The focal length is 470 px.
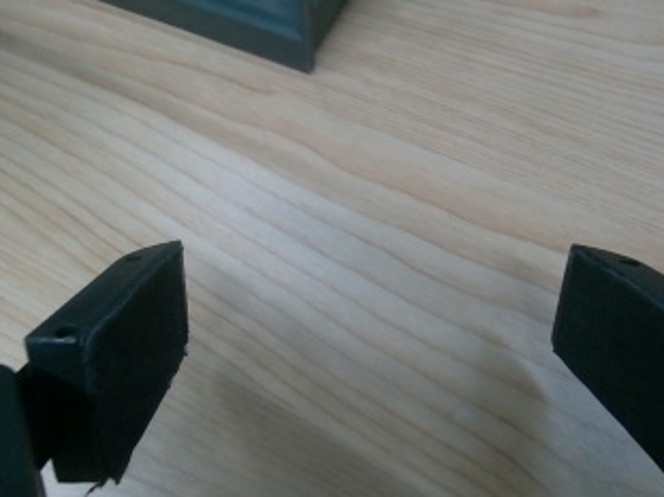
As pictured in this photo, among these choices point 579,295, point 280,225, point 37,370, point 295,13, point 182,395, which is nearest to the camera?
point 37,370

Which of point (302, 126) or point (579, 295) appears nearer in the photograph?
point (579, 295)

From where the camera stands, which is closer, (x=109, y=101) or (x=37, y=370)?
(x=37, y=370)

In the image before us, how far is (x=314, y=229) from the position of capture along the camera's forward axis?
5.19 inches

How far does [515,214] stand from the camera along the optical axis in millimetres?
133

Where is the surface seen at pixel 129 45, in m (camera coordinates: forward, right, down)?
(0.176, -0.078, -0.078)

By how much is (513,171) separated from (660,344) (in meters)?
0.081

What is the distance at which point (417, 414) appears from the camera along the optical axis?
10.6 centimetres

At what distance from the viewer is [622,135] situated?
0.483ft

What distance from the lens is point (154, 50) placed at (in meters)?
0.174

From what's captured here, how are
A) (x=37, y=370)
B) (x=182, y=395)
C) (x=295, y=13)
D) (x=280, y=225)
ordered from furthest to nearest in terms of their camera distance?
(x=295, y=13)
(x=280, y=225)
(x=182, y=395)
(x=37, y=370)

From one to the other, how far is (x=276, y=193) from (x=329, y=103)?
41 mm

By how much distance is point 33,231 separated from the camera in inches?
5.27

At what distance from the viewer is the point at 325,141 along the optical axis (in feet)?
0.487

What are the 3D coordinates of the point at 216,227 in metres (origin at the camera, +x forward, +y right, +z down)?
(0.133, -0.033, -0.006)

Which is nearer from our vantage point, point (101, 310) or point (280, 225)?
point (101, 310)

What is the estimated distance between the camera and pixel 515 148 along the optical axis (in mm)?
145

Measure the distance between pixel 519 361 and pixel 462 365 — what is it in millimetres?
14

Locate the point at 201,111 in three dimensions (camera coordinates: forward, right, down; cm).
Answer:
(15.7, -4.4, -4.7)

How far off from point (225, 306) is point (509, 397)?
73mm

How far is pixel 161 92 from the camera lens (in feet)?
0.533

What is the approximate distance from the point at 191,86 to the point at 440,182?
3.70 inches

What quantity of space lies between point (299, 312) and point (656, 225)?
102mm
